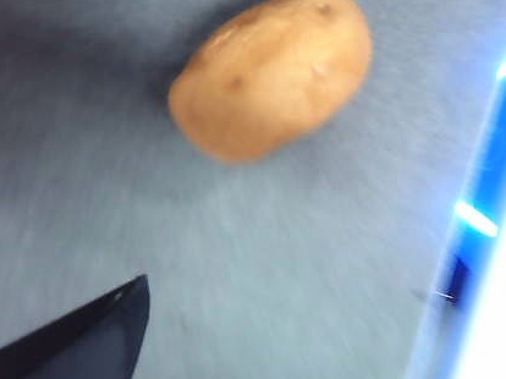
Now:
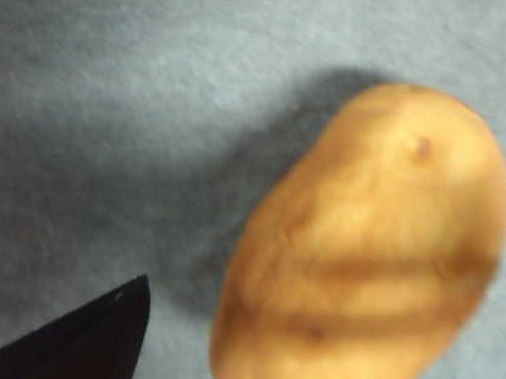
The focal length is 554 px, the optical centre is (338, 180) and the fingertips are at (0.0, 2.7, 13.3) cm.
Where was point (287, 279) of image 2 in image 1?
[231, 47]
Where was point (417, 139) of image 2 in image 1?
[324, 4]
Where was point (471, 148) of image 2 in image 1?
[352, 19]
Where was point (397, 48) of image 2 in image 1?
out of view
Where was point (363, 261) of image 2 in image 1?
[276, 48]
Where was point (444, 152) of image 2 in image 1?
[336, 13]
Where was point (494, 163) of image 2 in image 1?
[363, 30]
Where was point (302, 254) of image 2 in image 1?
[244, 36]
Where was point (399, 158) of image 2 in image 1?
[311, 6]
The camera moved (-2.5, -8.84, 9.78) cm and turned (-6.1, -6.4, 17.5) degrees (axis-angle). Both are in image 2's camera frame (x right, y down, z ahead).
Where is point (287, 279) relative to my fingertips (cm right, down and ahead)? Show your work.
Same point in image 1: (231, 47)
Lens distortion: small
Corrected for the turn = (231, 47) rotated by (6.1, 6.4, -17.5) degrees = (247, 17)
Parallax in y = 17 - 279 = -262 px
Pixels from centre = 17 - 180 = -163 px
Depth = (focal length · move down - pixels from centre · move ahead) / parallax = (554 · (-8.84) - (-163) · 9.78) / (-262) = (-4897.36 - (-1594.14)) / (-262) = -3303.22 / (-262) = 12.6 cm
Right of the camera = (x - centre x) · depth / focal length = (287 - 338) · 12.6 / 554 = -1.2 cm
Down from the camera = (y - centre y) · depth / focal length = (279 - 180) · 12.6 / 554 = 2.3 cm
From the fingertips = (right, down, depth) - fingertips = (-1.2, 2.3, 12.6) - (0.0, 2.7, 13.3) = (-1.2, -0.4, -0.7) cm
Is that point where the fingertips would close? yes
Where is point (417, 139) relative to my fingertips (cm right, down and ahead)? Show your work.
Same point in image 1: (324, 4)
Lens distortion: small
Corrected for the turn = (324, 4) rotated by (6.1, 6.4, -17.5) degrees = (322, -59)
Parallax in y = -59 - 139 = -198 px
Pixels from centre = -59 - 180 = -239 px
Depth = (focal length · move down - pixels from centre · move ahead) / parallax = (554 · (-8.84) - (-239) · 9.78) / (-198) = (-4897.36 - (-2337.42)) / (-198) = -2559.94 / (-198) = 12.9 cm
Right of the camera = (x - centre x) · depth / focal length = (417 - 338) · 12.9 / 554 = 1.8 cm
Down from the camera = (y - centre y) · depth / focal length = (139 - 180) · 12.9 / 554 = -1.0 cm
From the fingertips = (right, down, depth) - fingertips = (1.8, -1.0, 12.9) - (0.0, 2.7, 13.3) = (1.8, -3.7, -0.4) cm
Is that point where the fingertips would close? no
